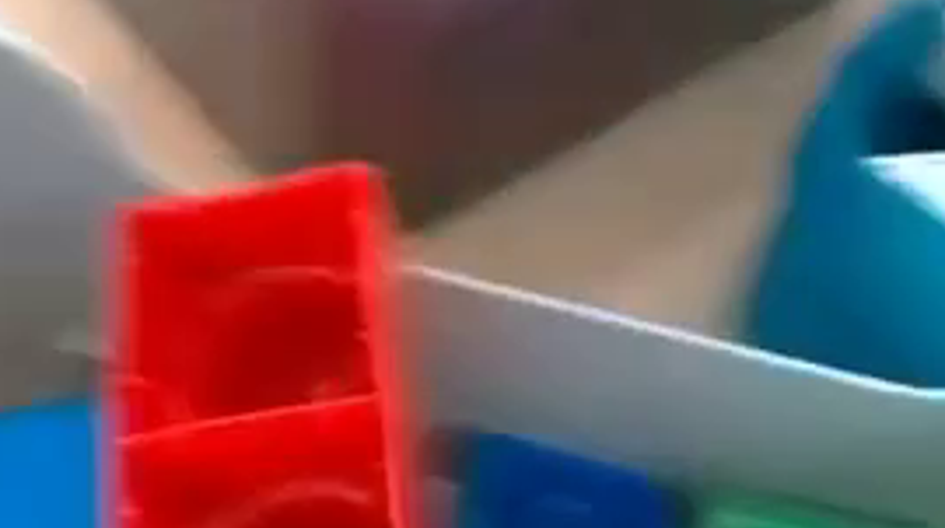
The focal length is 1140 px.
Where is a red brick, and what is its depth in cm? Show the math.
Location: (260, 428)
Edge pixels: (111, 471), (408, 447)
Apparent size = sqrt((408 - 111)**2 + (471 - 447)**2) = 298 px
True size ~ 3.2 cm
Distance from the camera = focal length * true size / apparent size = 1140 * 3.2 / 298 = 12.2 cm
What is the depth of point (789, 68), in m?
0.277
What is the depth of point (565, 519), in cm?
17.3
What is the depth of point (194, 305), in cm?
14.1
